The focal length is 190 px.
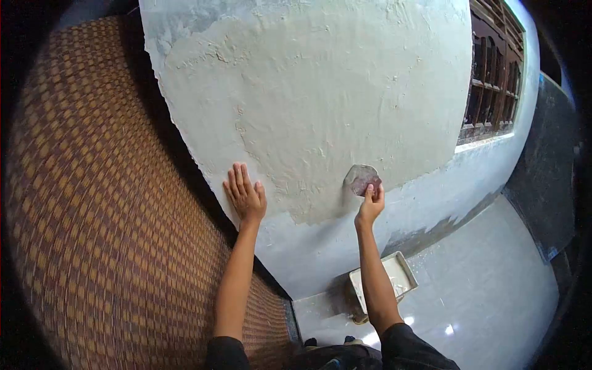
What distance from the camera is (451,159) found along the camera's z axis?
63.5 centimetres

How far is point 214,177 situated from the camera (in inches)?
17.89

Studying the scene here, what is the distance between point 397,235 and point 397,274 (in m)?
0.250

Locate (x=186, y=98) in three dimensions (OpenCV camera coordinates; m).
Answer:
(-0.222, -0.185, 0.306)

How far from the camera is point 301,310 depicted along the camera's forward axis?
131.8 cm

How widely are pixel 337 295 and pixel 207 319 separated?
1.261 metres

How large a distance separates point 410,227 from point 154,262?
1.189 metres

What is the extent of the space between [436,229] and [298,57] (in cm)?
152.9

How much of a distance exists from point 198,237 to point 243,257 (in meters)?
0.198

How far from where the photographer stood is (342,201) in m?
0.637

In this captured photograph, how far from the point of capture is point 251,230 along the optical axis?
483mm

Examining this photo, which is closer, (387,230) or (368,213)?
(368,213)

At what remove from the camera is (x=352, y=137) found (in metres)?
0.461

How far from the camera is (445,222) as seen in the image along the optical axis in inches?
45.17

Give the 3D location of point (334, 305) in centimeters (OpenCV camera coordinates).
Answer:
(31.0, 92.9, 128.6)

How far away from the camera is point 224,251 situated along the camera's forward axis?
2.285 feet

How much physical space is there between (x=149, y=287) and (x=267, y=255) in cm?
58.2

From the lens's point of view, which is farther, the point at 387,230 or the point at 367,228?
the point at 387,230

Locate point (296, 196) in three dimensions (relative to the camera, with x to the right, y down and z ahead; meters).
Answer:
(0.003, 0.022, 0.564)

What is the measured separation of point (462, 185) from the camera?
0.847 m
